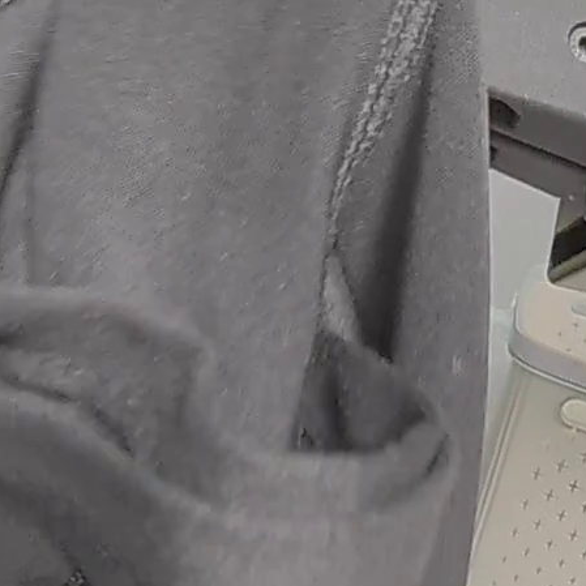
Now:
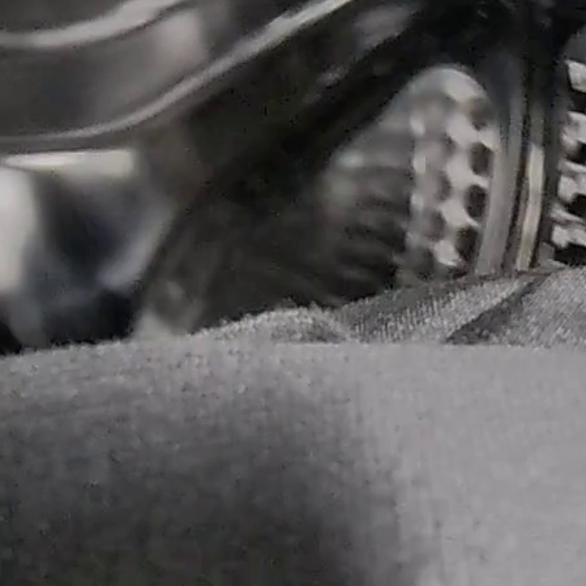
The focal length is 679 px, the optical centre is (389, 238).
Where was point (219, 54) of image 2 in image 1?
out of view
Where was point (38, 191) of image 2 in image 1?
out of view
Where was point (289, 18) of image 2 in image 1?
out of view
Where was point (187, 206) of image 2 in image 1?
out of view
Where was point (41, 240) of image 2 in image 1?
out of view
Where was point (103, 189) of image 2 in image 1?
out of view
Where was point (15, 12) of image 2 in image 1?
out of view
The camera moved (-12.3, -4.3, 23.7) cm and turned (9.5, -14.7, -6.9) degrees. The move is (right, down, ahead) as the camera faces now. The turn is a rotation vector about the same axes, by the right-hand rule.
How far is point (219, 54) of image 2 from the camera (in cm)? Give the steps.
In image 1: out of view, so can't triangulate
Depth ≈ 25.7 cm
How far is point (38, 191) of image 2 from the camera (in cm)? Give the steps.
In image 1: out of view, so can't triangulate
Depth ≈ 23.2 cm
